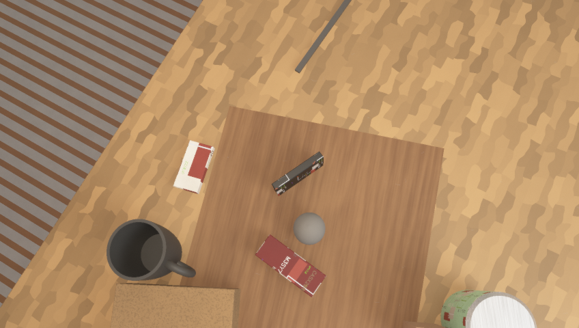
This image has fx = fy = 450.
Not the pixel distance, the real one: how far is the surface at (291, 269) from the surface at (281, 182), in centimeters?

11.3 cm

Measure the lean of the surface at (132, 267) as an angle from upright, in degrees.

4 degrees

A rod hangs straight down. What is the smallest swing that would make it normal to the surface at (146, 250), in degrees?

0 degrees

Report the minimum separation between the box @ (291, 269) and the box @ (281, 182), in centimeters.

5.6 cm

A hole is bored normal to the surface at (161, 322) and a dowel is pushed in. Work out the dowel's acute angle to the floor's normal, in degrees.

0 degrees

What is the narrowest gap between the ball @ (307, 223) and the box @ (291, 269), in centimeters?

1.6 cm

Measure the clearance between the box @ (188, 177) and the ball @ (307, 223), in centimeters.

14.5 cm

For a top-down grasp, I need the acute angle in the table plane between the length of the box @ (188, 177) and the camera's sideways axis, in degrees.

73 degrees

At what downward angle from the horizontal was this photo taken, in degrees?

75 degrees

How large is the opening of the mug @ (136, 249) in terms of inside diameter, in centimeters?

6.5 cm

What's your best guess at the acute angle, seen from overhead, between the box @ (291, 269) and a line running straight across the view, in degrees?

36 degrees

